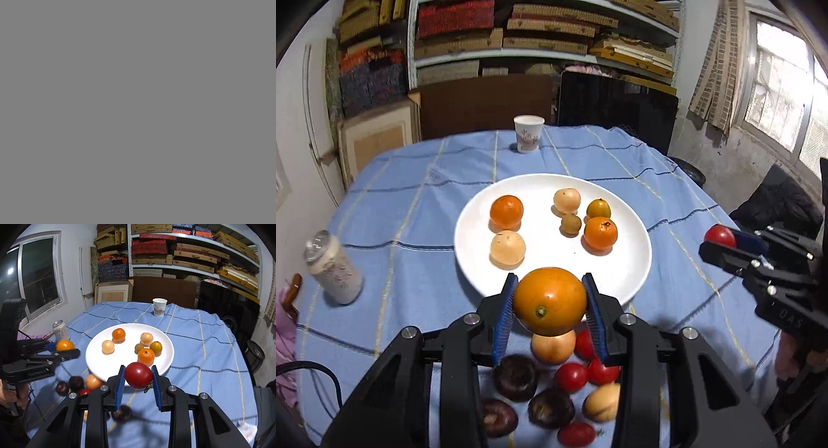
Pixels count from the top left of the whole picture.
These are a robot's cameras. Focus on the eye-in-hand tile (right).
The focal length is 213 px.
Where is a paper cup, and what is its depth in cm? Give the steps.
Position in the image: (528, 137)
Endpoints: (515, 134), (541, 134)
Apparent size = 541 - 515 = 26 px
Real size ≈ 6.0 cm
Distance from the camera = focal length × real size / apparent size = 213 × 6.0 / 26 = 49.2 cm
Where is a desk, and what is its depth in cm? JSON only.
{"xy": [673, 193], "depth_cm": 42.9}
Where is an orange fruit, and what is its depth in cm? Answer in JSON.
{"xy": [550, 302], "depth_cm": 8.7}
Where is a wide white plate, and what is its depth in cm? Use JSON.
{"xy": [621, 269], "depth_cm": 26.0}
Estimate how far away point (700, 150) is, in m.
1.274
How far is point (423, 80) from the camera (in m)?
0.884
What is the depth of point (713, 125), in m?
0.983
